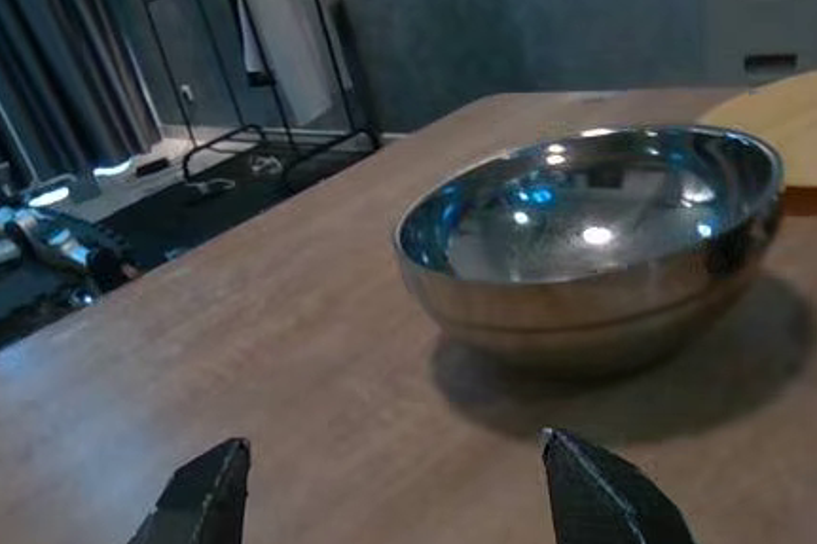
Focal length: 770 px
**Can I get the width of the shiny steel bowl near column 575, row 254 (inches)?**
Best guess: 5.6 inches.

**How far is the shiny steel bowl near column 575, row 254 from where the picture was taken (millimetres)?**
Close to 362 millimetres.

